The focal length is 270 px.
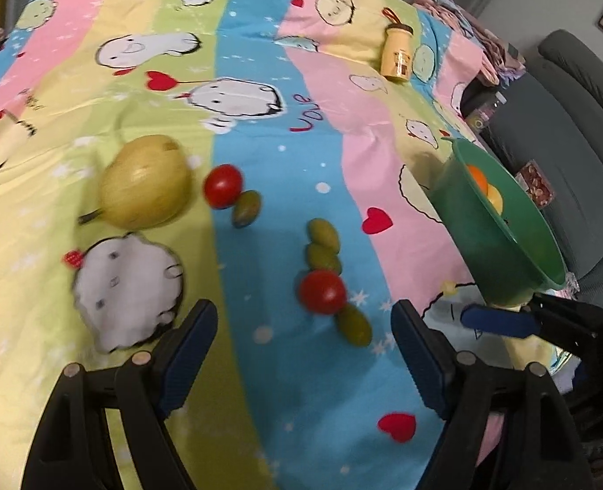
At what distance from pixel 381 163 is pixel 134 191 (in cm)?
22.0

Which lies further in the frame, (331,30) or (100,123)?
(331,30)

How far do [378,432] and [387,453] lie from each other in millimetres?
16

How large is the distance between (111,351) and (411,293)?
8.14 inches

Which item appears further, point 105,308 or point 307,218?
point 307,218

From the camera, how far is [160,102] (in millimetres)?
203

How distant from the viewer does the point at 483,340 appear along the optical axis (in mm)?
173

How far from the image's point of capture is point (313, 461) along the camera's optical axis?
0.377 ft

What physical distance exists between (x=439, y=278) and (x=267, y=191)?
157mm

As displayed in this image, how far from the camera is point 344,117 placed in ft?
0.96

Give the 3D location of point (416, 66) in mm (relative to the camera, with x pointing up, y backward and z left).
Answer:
(459, -540, -297)

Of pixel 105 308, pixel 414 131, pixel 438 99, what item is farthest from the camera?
pixel 438 99

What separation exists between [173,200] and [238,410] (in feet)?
0.41

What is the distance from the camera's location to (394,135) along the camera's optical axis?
11.91 inches

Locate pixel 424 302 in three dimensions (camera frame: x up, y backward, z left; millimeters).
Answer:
(-46, -194, -96)

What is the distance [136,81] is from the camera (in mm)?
203

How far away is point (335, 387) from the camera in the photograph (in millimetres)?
149

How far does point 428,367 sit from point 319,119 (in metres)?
0.25

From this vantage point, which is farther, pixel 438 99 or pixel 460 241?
pixel 438 99

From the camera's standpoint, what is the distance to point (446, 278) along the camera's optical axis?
0.20 metres

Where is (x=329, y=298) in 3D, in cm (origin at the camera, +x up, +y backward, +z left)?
(-3.2, -15.9, -1.7)

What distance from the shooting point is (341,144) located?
24.5cm

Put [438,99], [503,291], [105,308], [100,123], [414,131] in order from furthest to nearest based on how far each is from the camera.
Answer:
[438,99]
[414,131]
[503,291]
[100,123]
[105,308]
